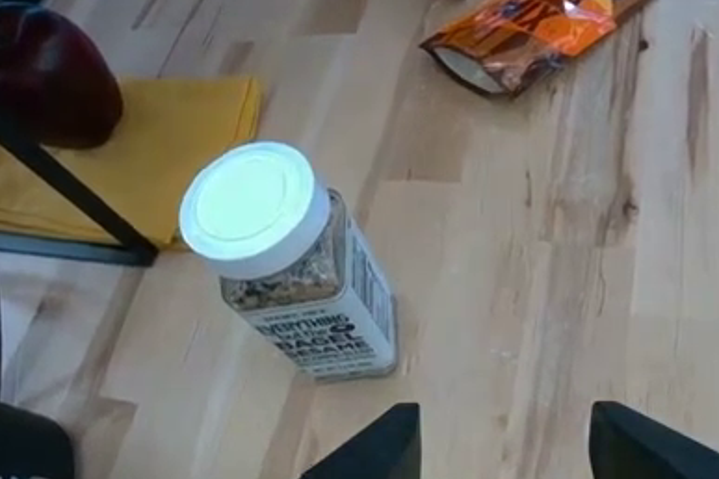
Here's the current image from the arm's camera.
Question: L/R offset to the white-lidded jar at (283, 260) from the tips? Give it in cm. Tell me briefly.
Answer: About 5.7 centimeters left.

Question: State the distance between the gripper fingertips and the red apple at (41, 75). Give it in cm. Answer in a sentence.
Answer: The fingertips are 33.8 centimeters from the red apple at (41, 75).

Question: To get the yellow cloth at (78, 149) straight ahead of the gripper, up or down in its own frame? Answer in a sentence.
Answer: To aim directly at the yellow cloth at (78, 149), the end effector must shift, in its own frame, up.

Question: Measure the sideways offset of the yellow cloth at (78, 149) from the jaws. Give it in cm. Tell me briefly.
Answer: Estimate: 23.1 centimeters left.

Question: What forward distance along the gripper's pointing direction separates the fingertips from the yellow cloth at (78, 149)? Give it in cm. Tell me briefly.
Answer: Approx. 28.5 centimeters.

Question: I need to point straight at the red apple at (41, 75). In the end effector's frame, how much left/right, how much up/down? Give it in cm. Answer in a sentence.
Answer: To line the gripper up with the red apple at (41, 75) in its own frame, it should move 22.0 centimeters left and 7.5 centimeters up.

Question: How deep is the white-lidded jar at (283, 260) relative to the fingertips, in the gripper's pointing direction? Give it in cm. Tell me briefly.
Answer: About 8.4 centimeters along the axis.

